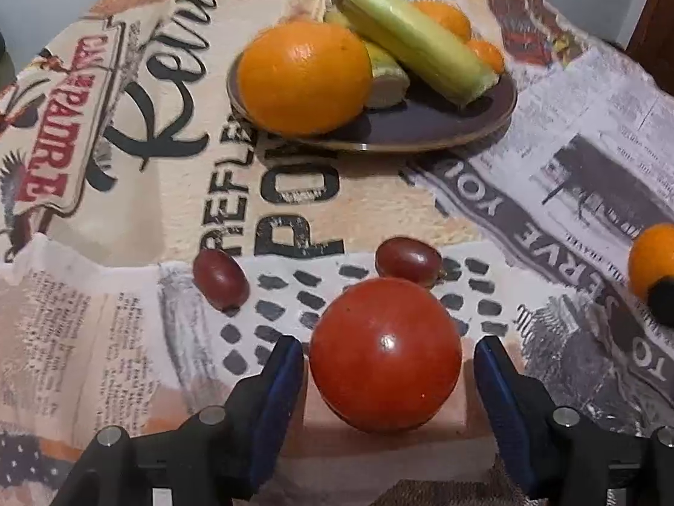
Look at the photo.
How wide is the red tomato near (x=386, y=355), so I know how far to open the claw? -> 4.7 centimeters.
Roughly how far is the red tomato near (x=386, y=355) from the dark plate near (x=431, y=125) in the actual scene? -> 15.3 centimeters.
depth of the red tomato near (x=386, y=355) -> 9.8 centimeters.
